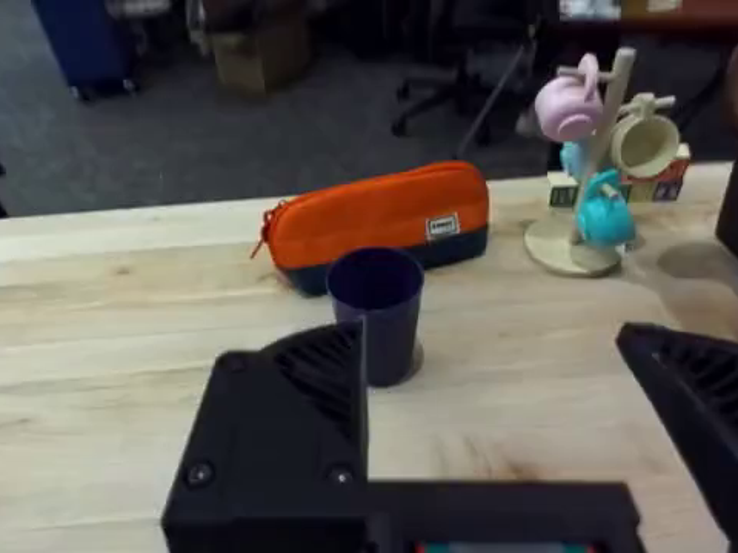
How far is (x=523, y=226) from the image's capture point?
64.4 cm

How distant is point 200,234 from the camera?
675mm

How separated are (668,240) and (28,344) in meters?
0.671

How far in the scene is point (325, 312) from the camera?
558mm

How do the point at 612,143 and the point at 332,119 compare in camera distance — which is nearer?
the point at 612,143

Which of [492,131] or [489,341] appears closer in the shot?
[489,341]

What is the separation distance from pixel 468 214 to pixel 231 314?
26.5cm

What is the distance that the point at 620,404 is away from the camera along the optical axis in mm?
456

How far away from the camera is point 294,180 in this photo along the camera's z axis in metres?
2.566

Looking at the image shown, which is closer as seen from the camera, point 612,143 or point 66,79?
point 612,143

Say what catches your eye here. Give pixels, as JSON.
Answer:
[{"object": "cup", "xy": [375, 307]}]

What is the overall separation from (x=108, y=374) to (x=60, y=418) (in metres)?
0.054

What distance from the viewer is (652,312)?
0.529 m

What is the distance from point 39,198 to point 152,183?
1.741 ft

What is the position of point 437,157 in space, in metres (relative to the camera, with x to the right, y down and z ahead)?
(0.321, -0.559, 2.633)

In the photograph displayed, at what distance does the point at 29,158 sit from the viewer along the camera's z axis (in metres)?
2.932

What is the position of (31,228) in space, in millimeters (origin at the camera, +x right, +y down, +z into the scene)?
(-424, -61, 705)

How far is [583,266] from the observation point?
0.569m
